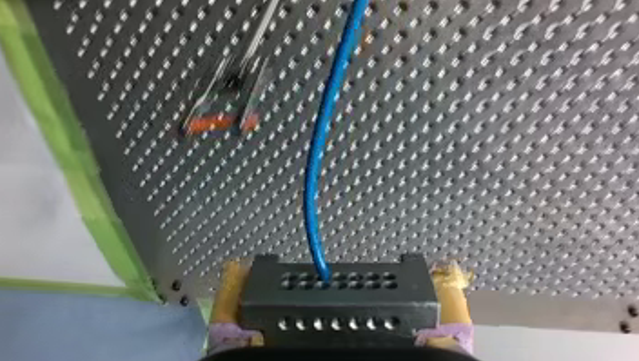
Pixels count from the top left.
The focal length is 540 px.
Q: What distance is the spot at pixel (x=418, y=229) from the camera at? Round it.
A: 51 cm
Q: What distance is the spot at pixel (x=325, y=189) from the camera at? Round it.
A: 50 cm
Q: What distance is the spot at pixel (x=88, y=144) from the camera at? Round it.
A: 50 cm
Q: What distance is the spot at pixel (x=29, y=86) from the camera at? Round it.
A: 47 cm
